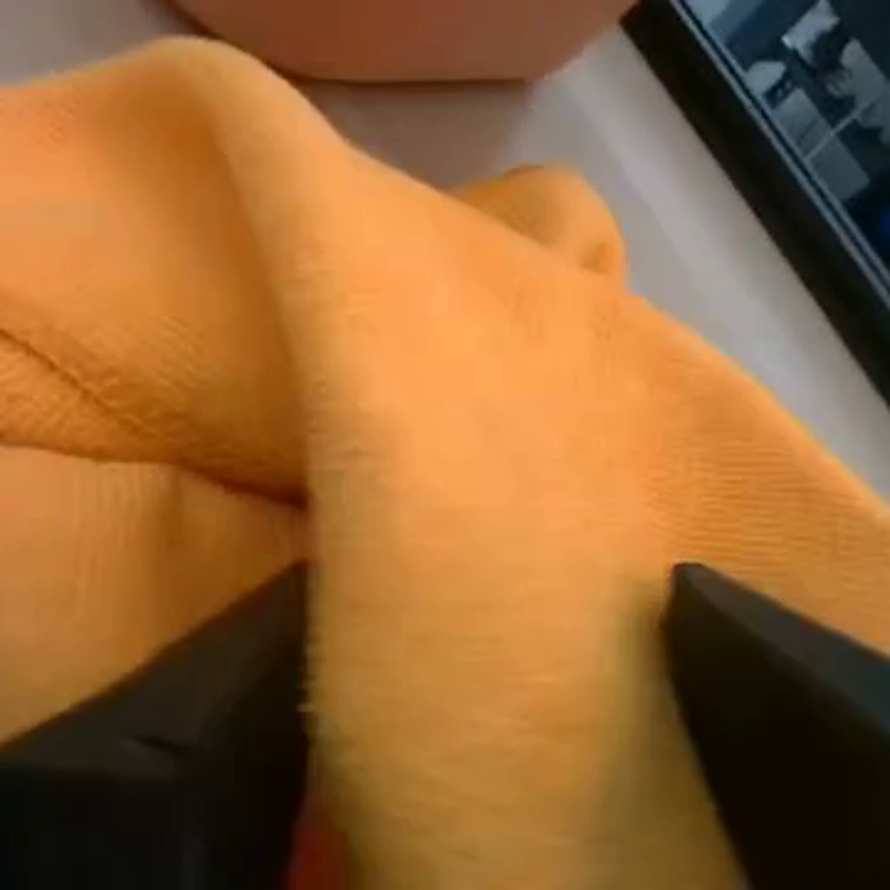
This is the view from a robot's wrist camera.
The alignment correction needed for the cloth at (231, 357) in the gripper's frame is 4 centimeters to the left and 3 centimeters up.
